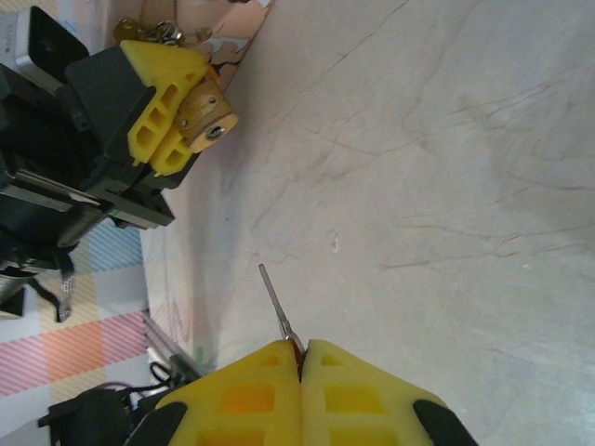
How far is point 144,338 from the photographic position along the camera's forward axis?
27.48 inches

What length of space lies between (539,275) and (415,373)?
0.234 ft

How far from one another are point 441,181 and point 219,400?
0.11 meters

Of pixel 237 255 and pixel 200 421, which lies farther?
pixel 237 255

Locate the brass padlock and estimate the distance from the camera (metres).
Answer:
[206,110], 0.181 metres

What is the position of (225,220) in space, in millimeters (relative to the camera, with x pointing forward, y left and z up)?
(309, 57, 3)

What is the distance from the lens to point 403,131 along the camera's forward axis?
0.15 meters

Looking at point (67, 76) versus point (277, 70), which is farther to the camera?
point (277, 70)

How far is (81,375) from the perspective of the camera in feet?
2.10

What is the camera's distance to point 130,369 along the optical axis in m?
0.69

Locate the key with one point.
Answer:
(276, 311)

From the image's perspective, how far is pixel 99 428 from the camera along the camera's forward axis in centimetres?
34.4

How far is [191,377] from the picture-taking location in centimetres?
44.6

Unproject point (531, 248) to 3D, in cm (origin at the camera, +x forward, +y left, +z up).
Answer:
(11.2, -7.4, -0.8)

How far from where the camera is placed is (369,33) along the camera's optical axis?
0.16 meters

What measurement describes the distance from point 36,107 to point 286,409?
186 millimetres

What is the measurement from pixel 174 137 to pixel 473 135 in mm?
142

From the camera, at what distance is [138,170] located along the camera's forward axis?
0.605ft

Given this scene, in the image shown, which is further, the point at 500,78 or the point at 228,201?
the point at 228,201
